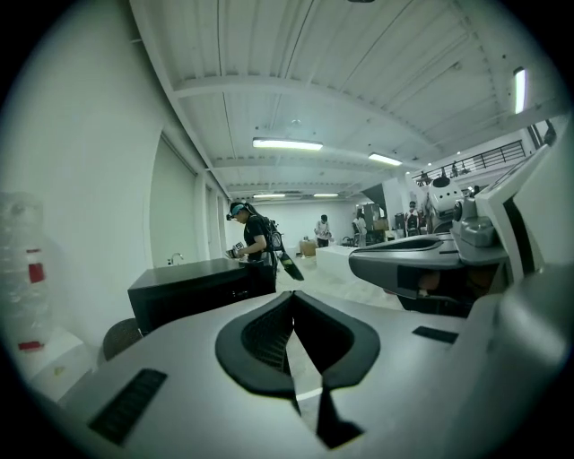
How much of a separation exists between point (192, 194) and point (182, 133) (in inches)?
46.09

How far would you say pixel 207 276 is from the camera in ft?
1.042

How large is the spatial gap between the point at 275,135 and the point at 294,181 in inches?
85.74

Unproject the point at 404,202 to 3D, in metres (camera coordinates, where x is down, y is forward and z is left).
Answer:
(-0.780, 3.405, -3.511)

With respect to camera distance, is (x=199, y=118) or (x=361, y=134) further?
(x=361, y=134)

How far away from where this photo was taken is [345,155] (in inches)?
112.00

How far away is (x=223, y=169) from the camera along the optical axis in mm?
2908

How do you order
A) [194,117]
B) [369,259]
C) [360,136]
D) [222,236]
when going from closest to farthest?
[369,259] → [194,117] → [360,136] → [222,236]

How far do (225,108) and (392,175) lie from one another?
4.660 metres

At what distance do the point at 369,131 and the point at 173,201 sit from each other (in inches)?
133.83

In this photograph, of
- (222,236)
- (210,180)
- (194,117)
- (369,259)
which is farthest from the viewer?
(222,236)

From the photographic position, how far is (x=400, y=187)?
3.428m

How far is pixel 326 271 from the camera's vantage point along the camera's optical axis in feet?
10.432

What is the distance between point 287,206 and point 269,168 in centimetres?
162.7

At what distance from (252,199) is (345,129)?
3393 millimetres

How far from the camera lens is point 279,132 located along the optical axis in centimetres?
197.9

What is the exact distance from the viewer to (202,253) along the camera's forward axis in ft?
7.585

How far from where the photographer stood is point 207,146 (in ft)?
6.571

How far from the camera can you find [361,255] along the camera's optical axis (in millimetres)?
114

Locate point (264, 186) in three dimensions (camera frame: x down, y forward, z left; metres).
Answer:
(-1.305, 4.112, 0.794)

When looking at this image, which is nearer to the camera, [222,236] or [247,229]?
[247,229]

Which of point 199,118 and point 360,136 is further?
point 360,136

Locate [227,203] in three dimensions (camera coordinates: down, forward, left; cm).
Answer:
(-73.9, 399.2, 194.0)
